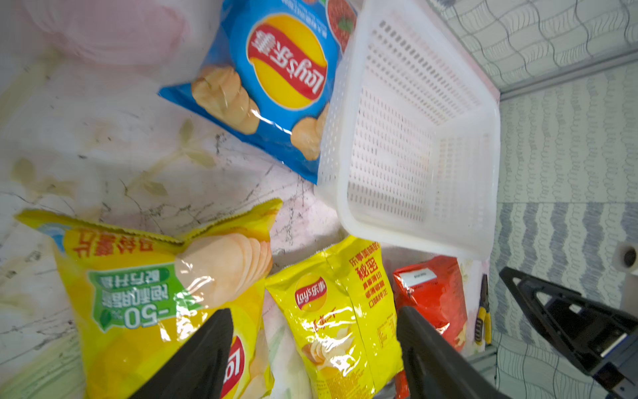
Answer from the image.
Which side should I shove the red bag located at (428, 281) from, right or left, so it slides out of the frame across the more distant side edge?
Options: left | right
right
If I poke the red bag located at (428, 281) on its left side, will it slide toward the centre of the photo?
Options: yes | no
no
